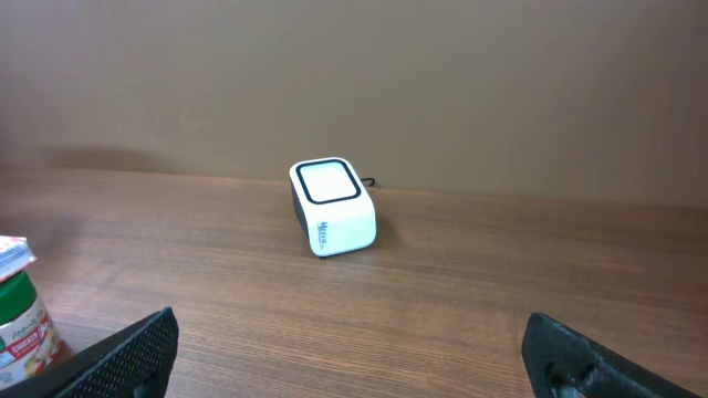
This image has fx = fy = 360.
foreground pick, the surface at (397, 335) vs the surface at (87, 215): surface at (397, 335)
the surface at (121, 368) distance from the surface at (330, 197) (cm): 38.4
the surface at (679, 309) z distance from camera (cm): 35.6
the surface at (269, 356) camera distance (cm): 31.5
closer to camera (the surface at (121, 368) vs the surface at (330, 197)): surface at (121, 368)
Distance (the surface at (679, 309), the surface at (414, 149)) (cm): 38.0
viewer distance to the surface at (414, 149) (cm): 59.6
